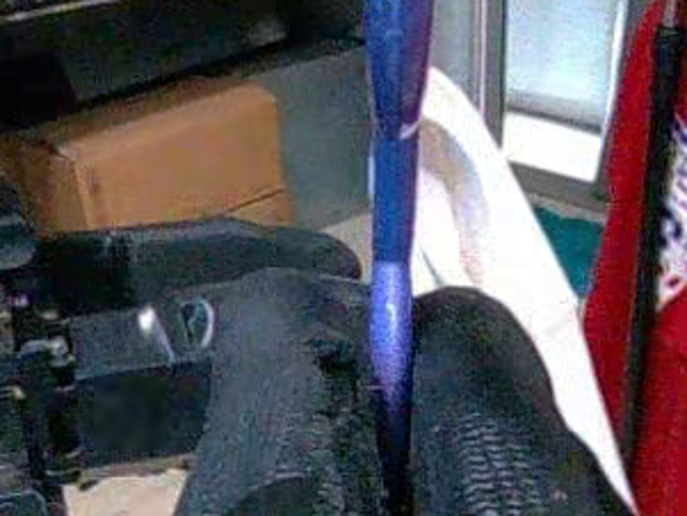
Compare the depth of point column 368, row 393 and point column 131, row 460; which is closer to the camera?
Point column 368, row 393.
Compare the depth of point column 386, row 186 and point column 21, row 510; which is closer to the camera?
Point column 386, row 186.
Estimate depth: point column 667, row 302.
904 mm.
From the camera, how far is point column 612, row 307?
993 mm.
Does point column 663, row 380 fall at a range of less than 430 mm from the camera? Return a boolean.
False
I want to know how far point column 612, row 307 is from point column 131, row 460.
894 mm.
